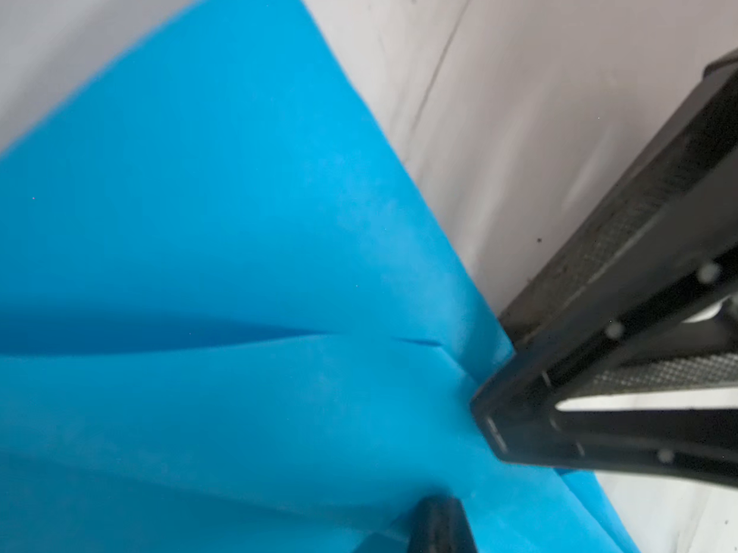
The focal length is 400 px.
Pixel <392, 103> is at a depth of 83 mm.
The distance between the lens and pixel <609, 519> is 102 mm.
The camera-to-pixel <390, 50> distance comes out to 82 mm.
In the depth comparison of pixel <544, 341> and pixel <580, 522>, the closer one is pixel <544, 341>.
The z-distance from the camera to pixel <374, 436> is 85 mm.
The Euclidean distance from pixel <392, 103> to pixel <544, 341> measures 53 mm.
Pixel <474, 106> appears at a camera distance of 88 mm.
